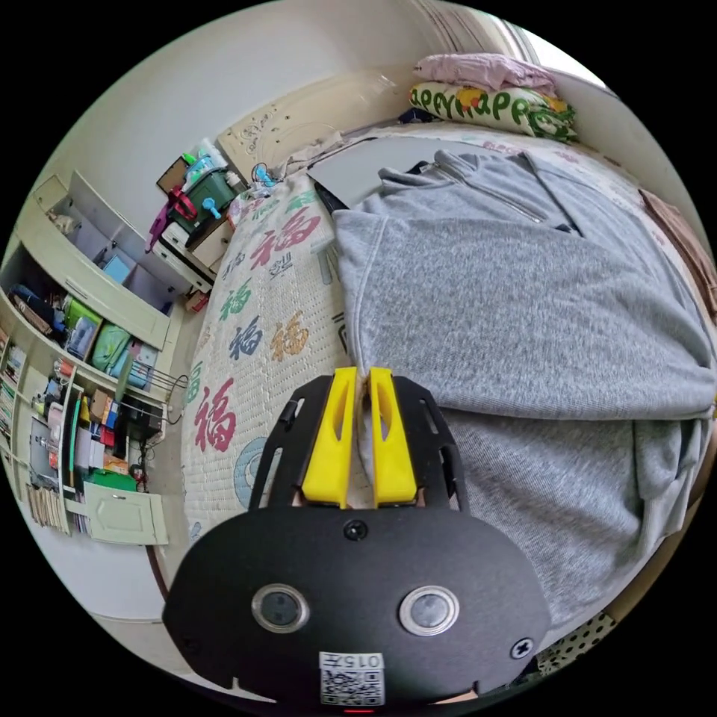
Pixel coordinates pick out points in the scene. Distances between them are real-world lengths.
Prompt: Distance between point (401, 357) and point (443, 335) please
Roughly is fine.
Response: 0.04 m

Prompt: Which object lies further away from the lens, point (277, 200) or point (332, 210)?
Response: point (277, 200)

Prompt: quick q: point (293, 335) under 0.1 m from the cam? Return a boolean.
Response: false

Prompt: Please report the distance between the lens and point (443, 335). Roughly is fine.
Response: 0.19 m

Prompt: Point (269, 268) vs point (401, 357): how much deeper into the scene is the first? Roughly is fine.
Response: 0.21 m

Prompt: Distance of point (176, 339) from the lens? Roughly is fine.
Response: 1.71 m

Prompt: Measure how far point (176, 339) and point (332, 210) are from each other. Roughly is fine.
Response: 2.32 m

